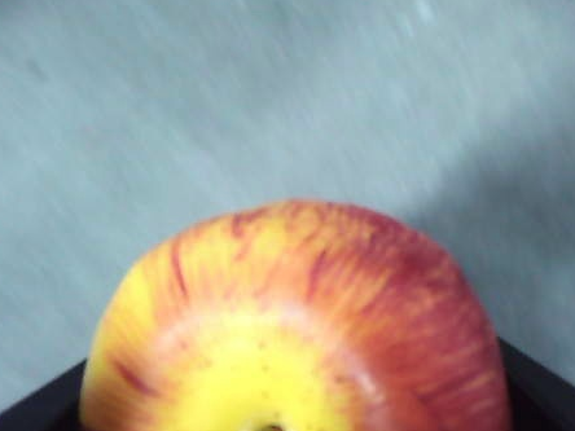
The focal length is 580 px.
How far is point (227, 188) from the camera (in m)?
0.273
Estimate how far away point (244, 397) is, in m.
0.075
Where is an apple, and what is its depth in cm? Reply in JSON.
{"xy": [294, 366], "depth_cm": 7.4}
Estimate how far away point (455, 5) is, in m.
0.279
